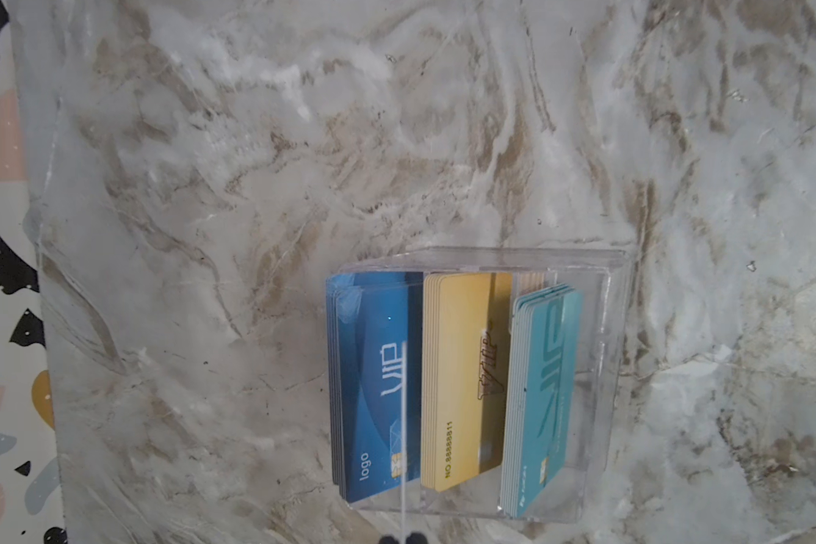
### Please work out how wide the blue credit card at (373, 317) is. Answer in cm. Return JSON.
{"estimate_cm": 3.6}

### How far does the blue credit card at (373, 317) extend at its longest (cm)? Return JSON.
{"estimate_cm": 8.9}

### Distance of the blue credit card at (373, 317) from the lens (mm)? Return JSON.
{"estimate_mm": 158}

